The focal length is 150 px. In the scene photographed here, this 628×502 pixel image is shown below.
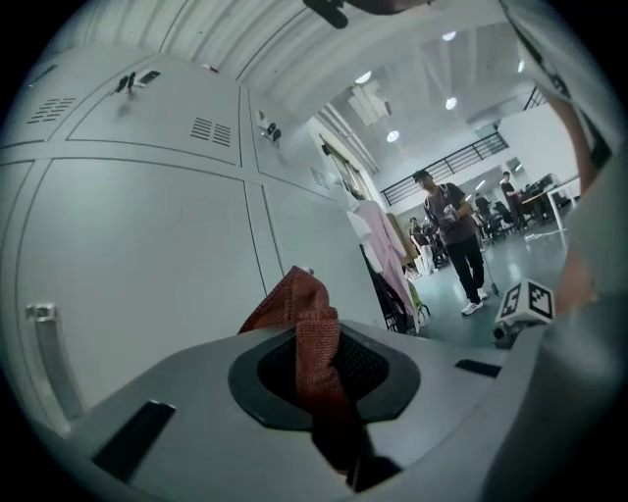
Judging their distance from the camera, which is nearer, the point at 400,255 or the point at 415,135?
the point at 400,255

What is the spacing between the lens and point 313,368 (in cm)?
8.0

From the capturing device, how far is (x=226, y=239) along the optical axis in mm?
152

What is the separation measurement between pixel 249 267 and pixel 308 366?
121mm

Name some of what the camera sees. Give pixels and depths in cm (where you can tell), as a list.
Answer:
- door (148,255)
- cloth (309,325): 8.1 cm
- person (456,234)

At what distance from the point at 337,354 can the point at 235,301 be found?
0.362ft

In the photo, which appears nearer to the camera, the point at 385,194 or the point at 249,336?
the point at 249,336

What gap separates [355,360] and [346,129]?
16.369 ft

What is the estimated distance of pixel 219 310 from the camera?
12.2 centimetres

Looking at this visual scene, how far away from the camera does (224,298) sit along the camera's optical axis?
0.130m

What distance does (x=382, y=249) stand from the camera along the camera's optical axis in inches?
38.40

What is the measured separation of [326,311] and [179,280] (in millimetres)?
131

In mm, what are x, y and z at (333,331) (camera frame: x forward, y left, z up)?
(84, -11, -51)

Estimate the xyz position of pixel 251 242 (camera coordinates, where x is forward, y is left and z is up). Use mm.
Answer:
(175, 79, 9)

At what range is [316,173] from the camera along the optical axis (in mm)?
398

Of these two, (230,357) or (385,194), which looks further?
(385,194)

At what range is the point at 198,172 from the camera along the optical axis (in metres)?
0.146

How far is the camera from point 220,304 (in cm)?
12.5
